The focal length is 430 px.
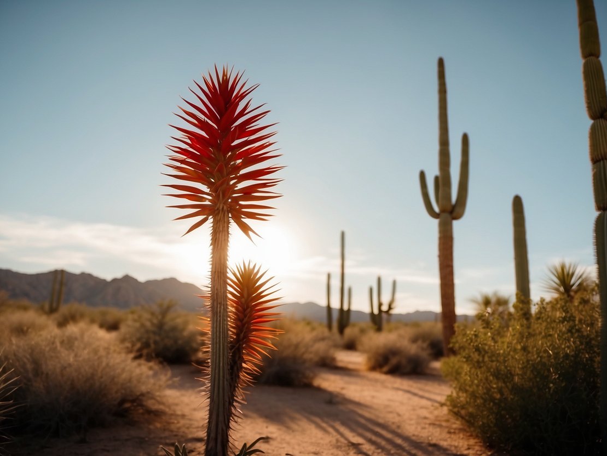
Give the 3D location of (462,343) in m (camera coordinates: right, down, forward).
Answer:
(2.66, 1.94, 7.24)

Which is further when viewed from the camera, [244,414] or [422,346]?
[422,346]

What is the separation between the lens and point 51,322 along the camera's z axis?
16.8m

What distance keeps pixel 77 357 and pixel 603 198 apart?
8042 mm

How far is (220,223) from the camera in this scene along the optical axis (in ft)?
10.2

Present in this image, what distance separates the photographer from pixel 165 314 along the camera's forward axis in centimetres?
1492

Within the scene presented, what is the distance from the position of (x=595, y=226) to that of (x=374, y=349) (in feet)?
36.2

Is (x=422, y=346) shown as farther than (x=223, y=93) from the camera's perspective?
Yes

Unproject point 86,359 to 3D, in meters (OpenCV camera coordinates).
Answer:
(-3.35, 2.02, 6.70)

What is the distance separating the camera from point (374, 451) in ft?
20.0

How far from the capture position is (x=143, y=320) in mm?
14833

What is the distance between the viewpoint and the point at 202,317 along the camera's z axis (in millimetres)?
3337

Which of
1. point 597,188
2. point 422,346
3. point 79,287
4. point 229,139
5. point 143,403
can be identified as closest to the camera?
point 229,139

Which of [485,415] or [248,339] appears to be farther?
[485,415]

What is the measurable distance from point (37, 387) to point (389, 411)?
6390 mm

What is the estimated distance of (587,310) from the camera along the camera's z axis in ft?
20.5

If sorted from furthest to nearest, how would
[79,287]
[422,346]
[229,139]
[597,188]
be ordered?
[79,287] → [422,346] → [597,188] → [229,139]

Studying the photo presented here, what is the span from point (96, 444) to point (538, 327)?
6.29 meters

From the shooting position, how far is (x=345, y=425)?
7.65m

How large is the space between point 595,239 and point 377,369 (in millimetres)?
11093

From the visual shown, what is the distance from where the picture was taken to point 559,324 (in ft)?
19.6

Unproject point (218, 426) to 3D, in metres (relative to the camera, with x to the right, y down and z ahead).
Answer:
(-0.60, 1.39, 3.05)

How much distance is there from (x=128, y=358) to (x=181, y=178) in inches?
222
